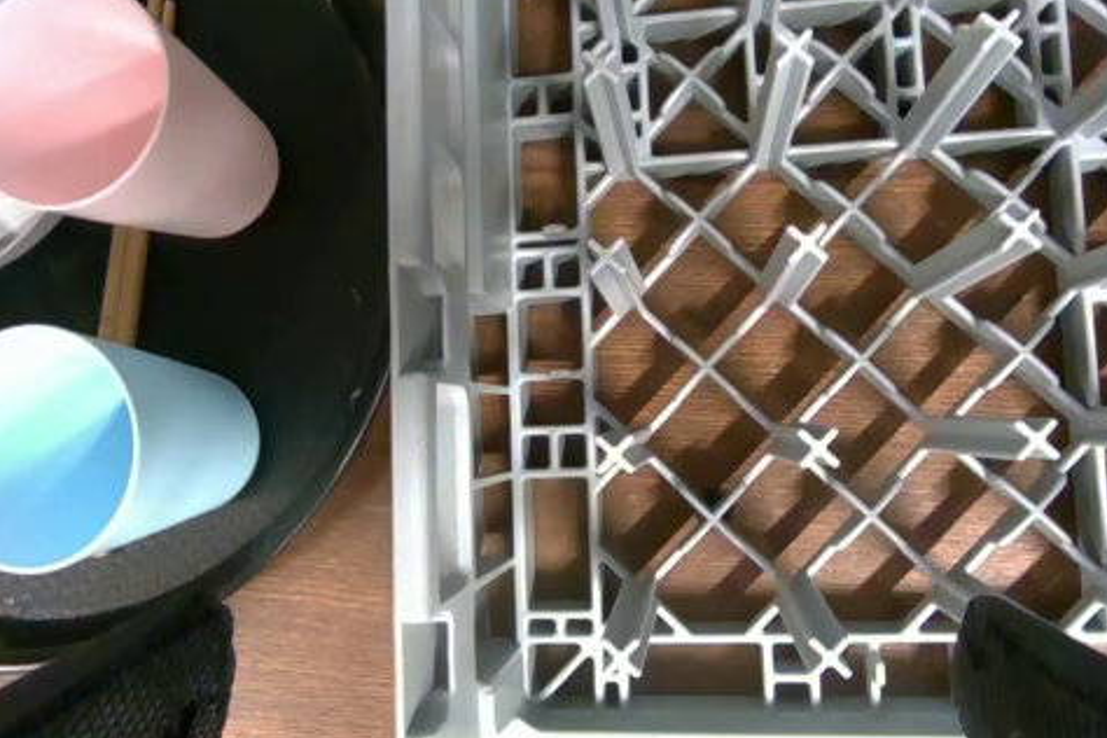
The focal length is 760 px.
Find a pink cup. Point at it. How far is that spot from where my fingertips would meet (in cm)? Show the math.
Where the fingertips would meet: pixel (587, 634), depth: about 9.5 cm
Pink cup: pixel (110, 134), depth: about 29.1 cm
Ahead = object depth - fingertip depth = 29.1 - 9.5 = 19.6 cm
Right of the fingertips: about -18.5 cm
Down from the fingertips: about -12.0 cm
Straight-line distance = sqrt(ahead^2 + right^2 + down^2) = sqrt(19.6^2 + (-18.5)^2 + (-12.0)^2) = 29.5 cm
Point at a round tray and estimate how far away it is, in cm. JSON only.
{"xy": [265, 300], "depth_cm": 31.7}
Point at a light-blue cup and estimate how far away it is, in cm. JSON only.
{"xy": [89, 437], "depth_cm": 29.0}
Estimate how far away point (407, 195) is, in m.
0.206
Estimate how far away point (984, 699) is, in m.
0.088
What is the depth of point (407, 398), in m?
0.202
